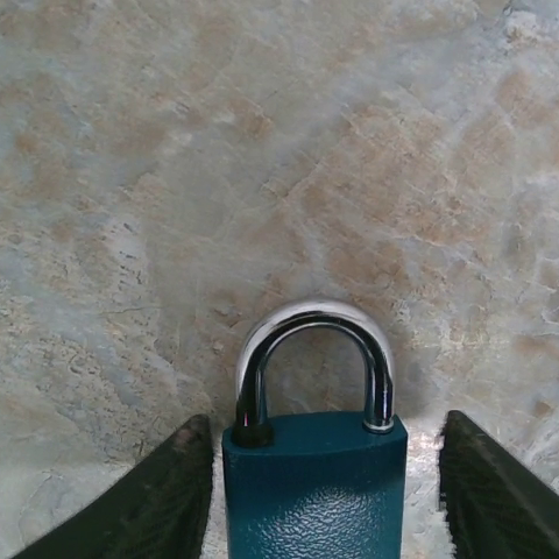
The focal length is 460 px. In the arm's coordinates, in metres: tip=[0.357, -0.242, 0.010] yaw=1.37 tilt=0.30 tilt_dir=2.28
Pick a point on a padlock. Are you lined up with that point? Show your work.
Padlock: at (316, 480)
Spot straight below the gripper: (327, 438)
Gap right in the image ≈ -0.004 m
Gap up in the image ≈ -0.003 m
Image right, in the arm's axes = (cos(yaw), sin(yaw)) = (cos(1.37), sin(1.37)) = (0.199, 0.980)
Image up, in the arm's axes = (-sin(yaw), cos(yaw)) = (-0.980, 0.199)
Move = gap right × image right + gap up × image up = -0.004 × (0.199, 0.980) + (-0.003) × (-0.980, 0.199) = (0.002, -0.005) m
Goal = tip + move = (0.357, -0.242) + (0.002, -0.005) = (0.359, -0.247) m
Length of the move = √(0.002² + (-0.005)²) = 0.005 m
Lined up (within 0.02 m)? 0.005 < 0.02, so yes
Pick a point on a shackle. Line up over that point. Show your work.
Shackle: at (308, 313)
Spot straight below the gripper: (327, 438)
Gap right in the image ≈ -0.003 m
Gap up in the image ≈ 0.027 m
Image right, in the arm's axes = (cos(yaw), sin(yaw)) = (cos(1.37), sin(1.37)) = (0.199, 0.980)
Image up, in the arm's axes = (-sin(yaw), cos(yaw)) = (-0.980, 0.199)
Move = gap right × image right + gap up × image up = -0.003 × (0.199, 0.980) + 0.027 × (-0.980, 0.199) = (-0.027, 0.002) m
Goal = tip + move = (0.357, -0.242) + (-0.027, 0.002) = (0.330, -0.240) m
Length of the move = √((-0.027)² + 0.002²) = 0.027 m
Already lined up (within 0.02 m)? 0.027 ≥ 0.02, so no
